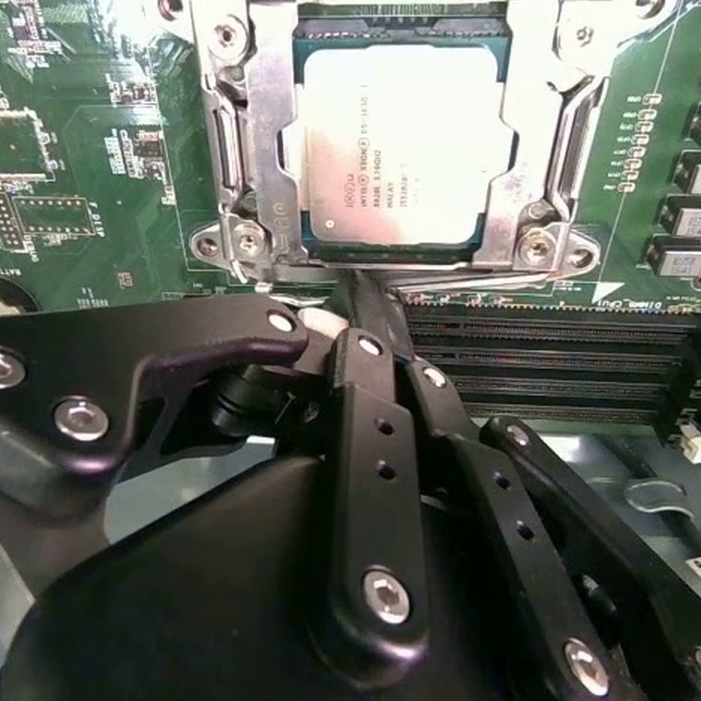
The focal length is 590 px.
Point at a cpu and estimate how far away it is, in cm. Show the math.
Position in the image: (403, 147)
Edge pixels: (303, 145), (511, 145)
Apparent span = 511 - 303 = 208 px
True span ≈ 4.5 cm
Depth = focal length · true span / apparent span = 590 · 4.5 / 208 = 12.8 cm
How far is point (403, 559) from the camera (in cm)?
6.9
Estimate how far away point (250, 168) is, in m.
0.136
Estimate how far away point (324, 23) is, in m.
0.117
